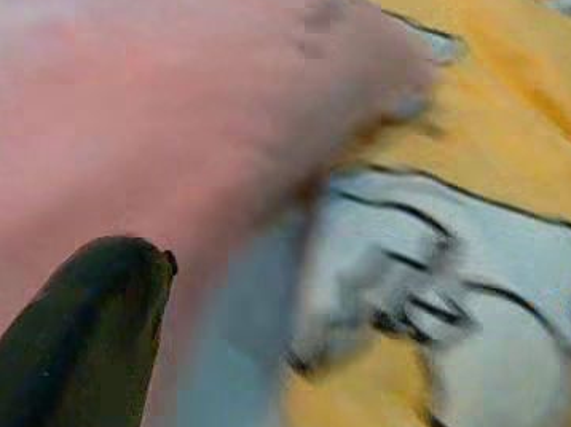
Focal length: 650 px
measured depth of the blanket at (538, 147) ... 18 in.
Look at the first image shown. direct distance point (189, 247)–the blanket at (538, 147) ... 12 in.
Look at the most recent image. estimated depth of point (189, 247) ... 10 in.
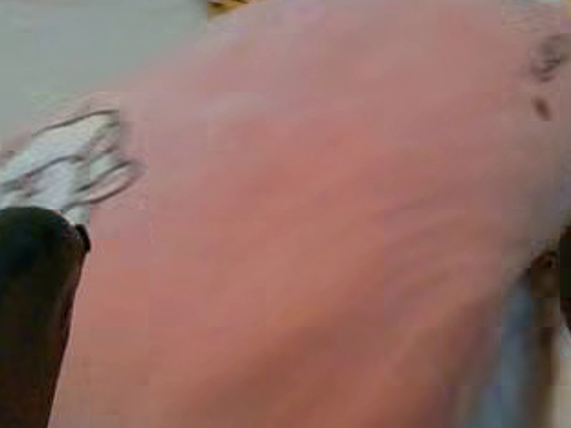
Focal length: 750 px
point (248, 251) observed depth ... 9 in.
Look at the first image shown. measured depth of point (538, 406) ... 13 in.
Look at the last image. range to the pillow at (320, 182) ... 10 in.
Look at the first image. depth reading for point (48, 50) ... 11 in.
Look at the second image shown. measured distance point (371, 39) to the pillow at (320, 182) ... 4 in.
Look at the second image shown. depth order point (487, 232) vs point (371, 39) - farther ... Point (371, 39).
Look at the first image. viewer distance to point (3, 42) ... 11 in.
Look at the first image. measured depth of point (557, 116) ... 19 in.
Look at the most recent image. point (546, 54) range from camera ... 13 in.
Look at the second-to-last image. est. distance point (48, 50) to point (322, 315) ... 7 in.
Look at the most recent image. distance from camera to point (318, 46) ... 12 in.
